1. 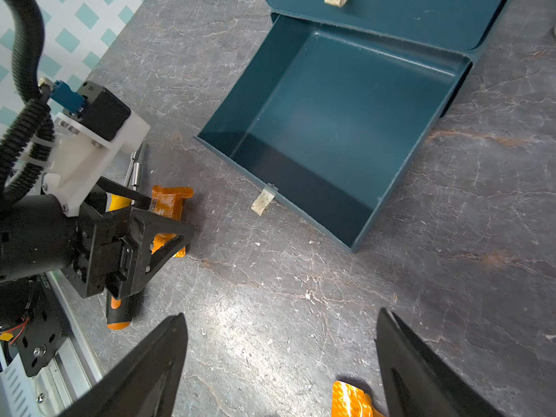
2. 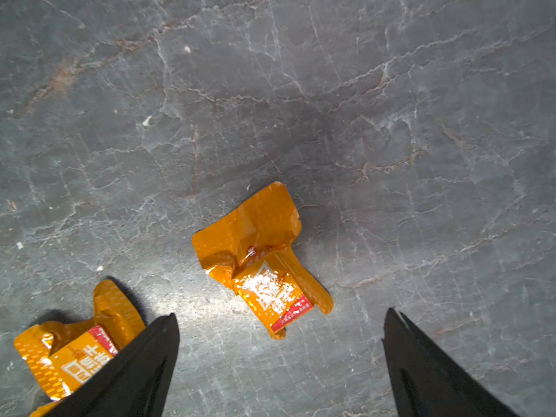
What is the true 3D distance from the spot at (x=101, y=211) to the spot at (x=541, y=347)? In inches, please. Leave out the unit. 12.3
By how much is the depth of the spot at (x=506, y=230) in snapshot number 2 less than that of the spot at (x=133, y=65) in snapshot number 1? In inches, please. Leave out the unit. 10.4
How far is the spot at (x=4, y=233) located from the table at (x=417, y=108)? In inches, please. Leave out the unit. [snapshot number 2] 10.9
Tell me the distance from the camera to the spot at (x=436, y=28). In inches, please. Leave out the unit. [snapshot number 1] 6.2
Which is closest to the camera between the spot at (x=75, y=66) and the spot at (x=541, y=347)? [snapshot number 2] spot at (x=75, y=66)
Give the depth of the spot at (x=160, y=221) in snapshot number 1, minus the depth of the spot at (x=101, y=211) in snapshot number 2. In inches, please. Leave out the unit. 2.3
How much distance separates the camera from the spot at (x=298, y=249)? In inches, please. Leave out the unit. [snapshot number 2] 6.1
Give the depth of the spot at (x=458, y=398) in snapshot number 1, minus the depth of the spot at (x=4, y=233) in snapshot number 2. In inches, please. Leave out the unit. -3.4
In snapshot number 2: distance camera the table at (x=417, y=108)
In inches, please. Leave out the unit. 5.7
